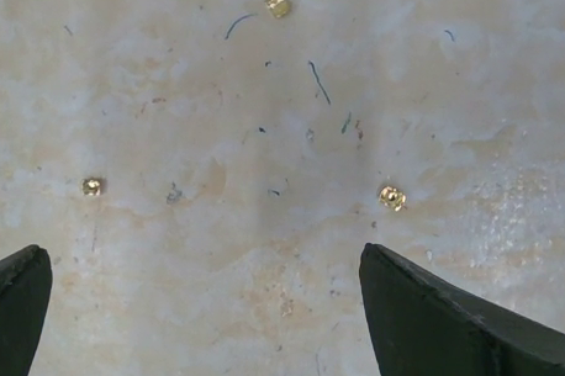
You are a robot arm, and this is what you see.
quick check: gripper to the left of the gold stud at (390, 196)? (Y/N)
Y.

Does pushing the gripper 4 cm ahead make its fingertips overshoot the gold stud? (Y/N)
N.

